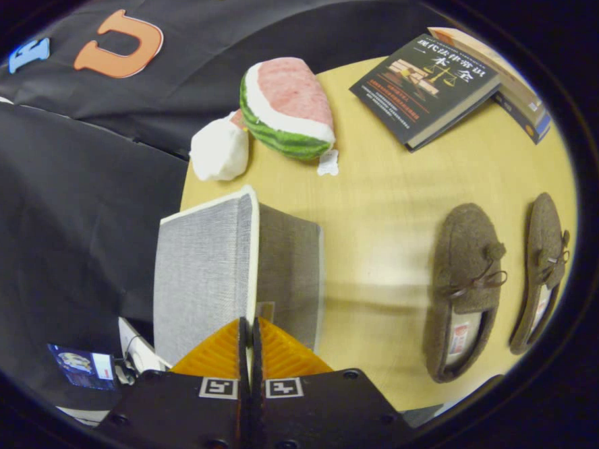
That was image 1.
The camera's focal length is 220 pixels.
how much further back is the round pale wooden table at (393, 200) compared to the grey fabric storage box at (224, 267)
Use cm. 11.9 cm
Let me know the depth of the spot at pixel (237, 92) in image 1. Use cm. 55.6 cm
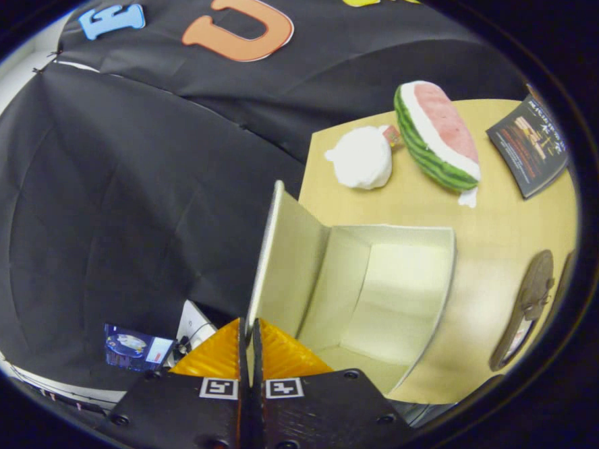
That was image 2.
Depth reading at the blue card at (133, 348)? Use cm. 53.4 cm
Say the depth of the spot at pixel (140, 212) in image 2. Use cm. 67.1 cm
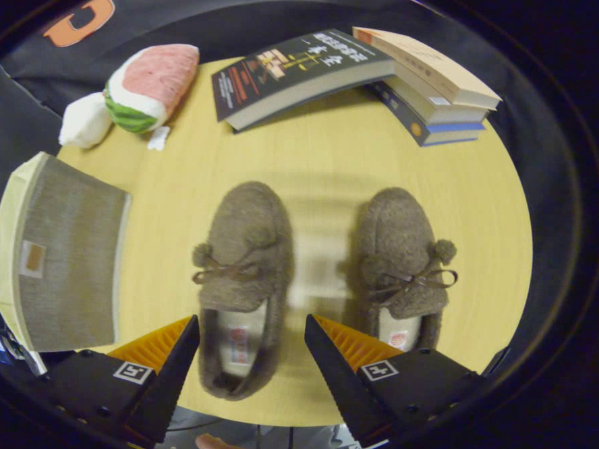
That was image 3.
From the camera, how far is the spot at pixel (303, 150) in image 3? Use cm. 27.0 cm
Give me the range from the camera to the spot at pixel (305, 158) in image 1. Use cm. 33.1 cm
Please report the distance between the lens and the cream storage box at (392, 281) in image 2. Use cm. 39.1 cm
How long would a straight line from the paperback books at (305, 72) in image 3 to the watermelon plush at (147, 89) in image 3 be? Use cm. 23.7 cm
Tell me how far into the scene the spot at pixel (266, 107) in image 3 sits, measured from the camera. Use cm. 24.6 cm
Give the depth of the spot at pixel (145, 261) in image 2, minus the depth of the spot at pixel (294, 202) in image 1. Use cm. 34.8 cm
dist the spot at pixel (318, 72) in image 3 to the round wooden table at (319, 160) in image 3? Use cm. 13.9 cm
